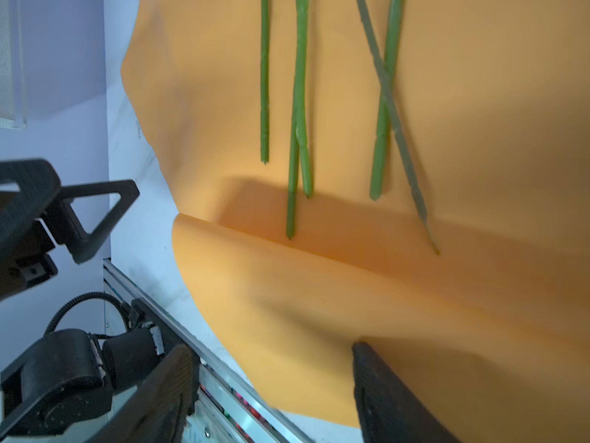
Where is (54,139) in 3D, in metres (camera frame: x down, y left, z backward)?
(-0.148, 0.464, -0.427)

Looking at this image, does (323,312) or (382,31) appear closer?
(323,312)

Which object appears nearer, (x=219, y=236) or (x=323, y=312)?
(x=323, y=312)

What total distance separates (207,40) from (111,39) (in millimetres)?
344

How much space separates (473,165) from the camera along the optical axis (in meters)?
0.12

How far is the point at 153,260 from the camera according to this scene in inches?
13.41

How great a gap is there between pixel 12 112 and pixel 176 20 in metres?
0.28

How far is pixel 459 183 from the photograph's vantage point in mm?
119

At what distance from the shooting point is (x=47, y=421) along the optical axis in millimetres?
222

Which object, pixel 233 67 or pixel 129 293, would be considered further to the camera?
pixel 129 293

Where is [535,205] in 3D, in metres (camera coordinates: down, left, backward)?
(-0.006, -0.091, -0.105)

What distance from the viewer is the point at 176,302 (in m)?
0.31

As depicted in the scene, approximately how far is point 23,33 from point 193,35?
0.41m

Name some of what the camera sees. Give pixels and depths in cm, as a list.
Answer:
- stems (384, 88): 13.1 cm

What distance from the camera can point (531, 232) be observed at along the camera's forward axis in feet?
0.35

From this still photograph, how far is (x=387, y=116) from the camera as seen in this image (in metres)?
0.13

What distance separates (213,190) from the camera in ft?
0.78

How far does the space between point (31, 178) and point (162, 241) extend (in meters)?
0.23
